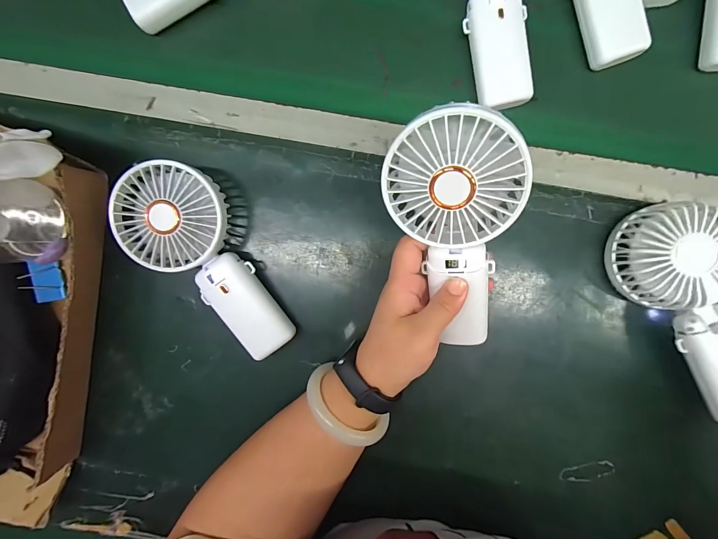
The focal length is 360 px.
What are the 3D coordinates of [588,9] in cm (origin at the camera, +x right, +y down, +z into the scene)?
(19.4, -22.0, 30.1)

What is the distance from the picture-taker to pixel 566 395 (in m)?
0.327

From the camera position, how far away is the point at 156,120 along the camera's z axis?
324mm

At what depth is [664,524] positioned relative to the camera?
1.103ft

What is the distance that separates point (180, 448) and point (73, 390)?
109mm

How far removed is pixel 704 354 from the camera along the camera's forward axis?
280 millimetres

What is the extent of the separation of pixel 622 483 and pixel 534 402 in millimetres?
116

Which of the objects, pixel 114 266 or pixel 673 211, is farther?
pixel 114 266

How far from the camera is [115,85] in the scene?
0.331m

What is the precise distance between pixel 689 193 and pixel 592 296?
127mm

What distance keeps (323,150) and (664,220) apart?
0.283m

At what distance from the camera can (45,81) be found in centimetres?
32.6

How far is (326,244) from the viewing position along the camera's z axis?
330 mm

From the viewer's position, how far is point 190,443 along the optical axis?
34.9 centimetres

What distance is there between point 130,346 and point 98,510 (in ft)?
0.540

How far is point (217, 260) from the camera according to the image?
30.2 centimetres

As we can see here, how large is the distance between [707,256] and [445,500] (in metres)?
0.299

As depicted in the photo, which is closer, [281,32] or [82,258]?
[82,258]

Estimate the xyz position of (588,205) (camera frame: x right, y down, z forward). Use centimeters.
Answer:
(20.4, -5.7, 31.6)

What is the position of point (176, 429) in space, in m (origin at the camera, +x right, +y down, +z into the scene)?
(-0.177, 0.156, 0.345)
